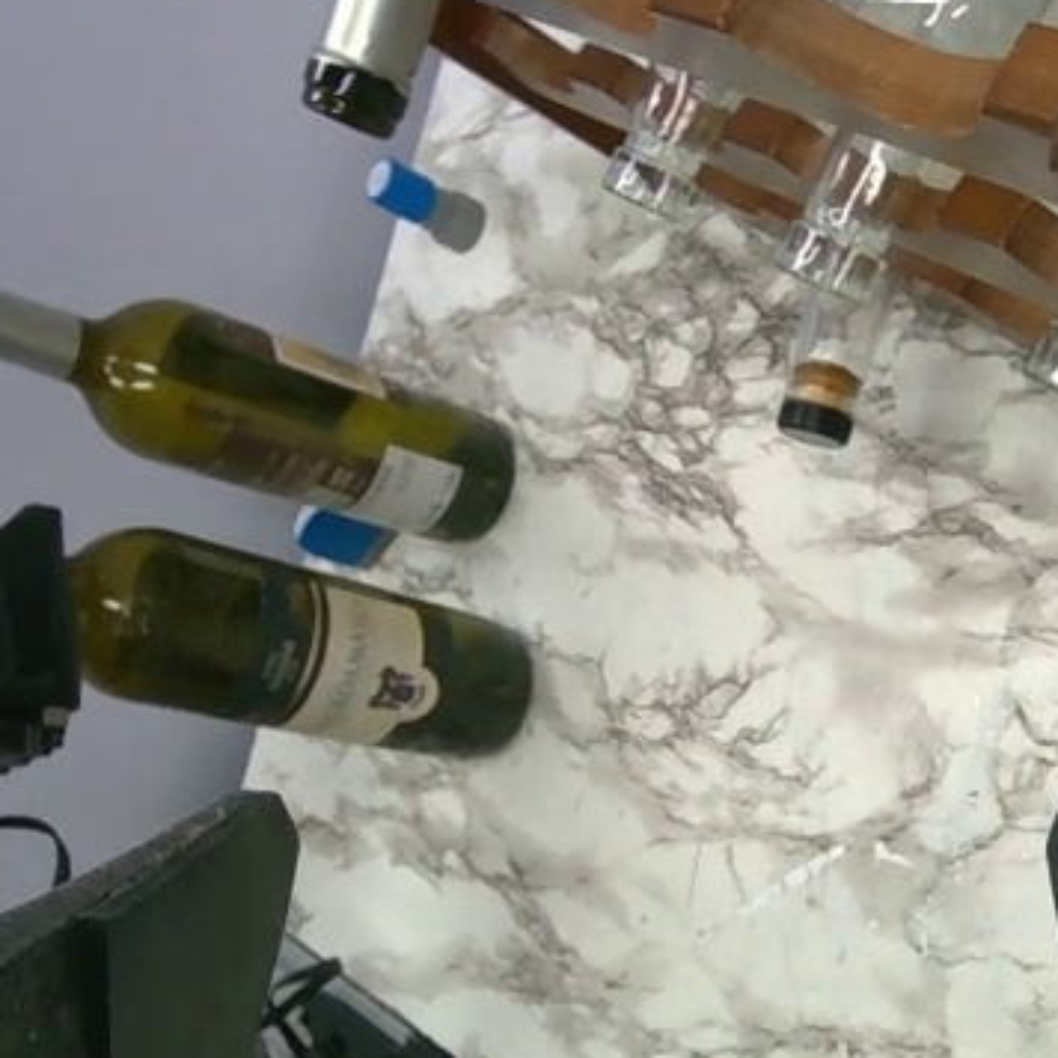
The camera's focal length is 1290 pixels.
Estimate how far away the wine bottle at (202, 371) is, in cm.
57.4
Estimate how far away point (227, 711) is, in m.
0.551
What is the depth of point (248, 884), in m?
0.134
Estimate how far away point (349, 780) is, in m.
0.748
